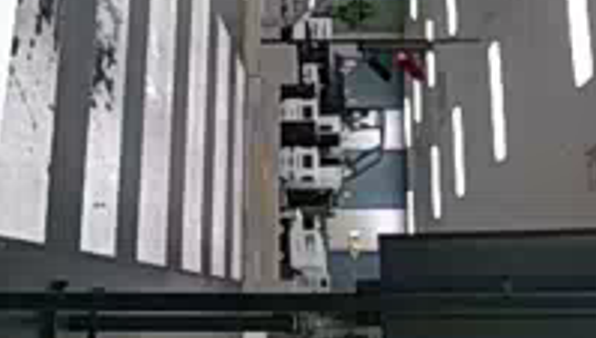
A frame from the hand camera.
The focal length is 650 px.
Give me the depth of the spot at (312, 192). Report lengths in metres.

The depth is 10.06 m.

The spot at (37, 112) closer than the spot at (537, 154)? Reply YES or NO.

YES

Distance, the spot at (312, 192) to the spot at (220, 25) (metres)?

Estimated: 4.75 m.

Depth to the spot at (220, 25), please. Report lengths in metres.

About 5.68 m.

